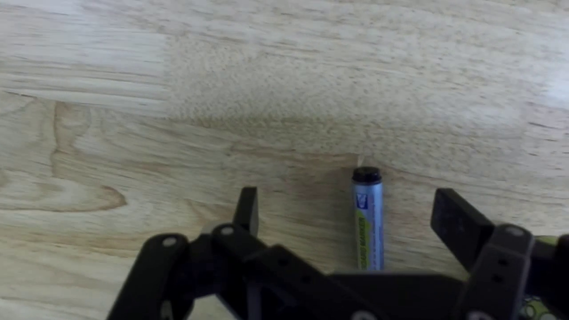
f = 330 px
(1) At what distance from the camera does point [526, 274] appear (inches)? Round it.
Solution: Roughly 3 in.
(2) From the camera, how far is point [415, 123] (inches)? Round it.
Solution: Roughly 8 in.
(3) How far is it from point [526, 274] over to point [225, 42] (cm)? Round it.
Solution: Roughly 18 cm.
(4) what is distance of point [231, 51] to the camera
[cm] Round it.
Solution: Roughly 20 cm.
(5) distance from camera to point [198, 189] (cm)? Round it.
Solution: Roughly 22 cm.
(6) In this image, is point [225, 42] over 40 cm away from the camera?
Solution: Nope.
